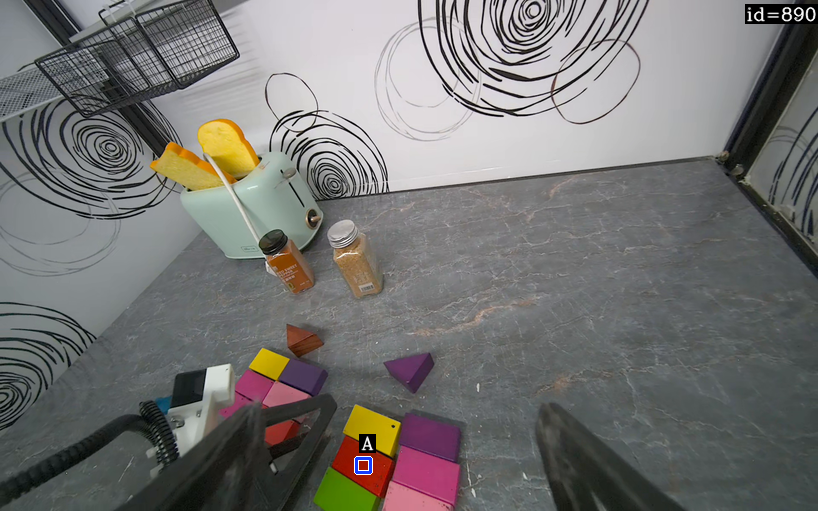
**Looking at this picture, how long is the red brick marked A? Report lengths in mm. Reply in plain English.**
It's about 61 millimetres long.

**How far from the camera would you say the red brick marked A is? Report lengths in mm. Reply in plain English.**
Roughly 290 millimetres.

